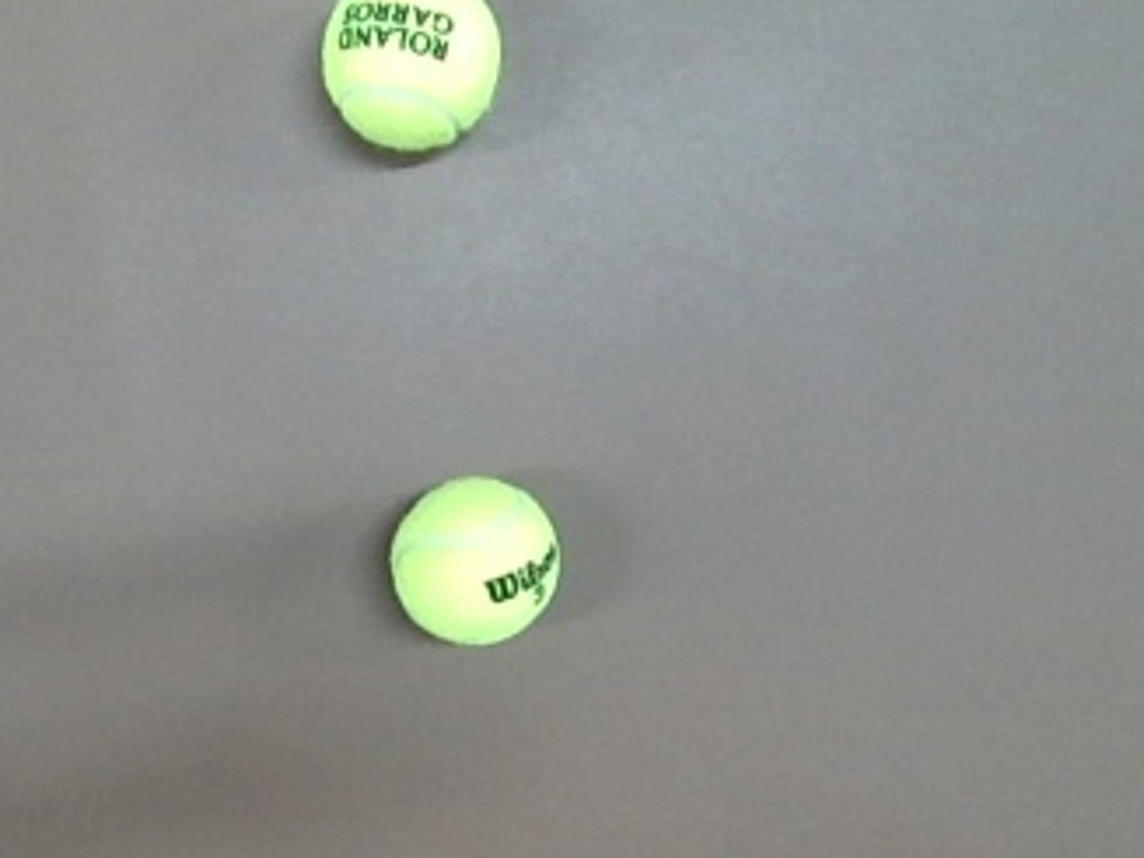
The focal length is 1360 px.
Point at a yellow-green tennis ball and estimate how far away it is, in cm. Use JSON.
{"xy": [411, 50], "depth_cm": 48.9}
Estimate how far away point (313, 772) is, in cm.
60.8
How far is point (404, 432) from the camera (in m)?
0.58
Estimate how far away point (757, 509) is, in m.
0.58
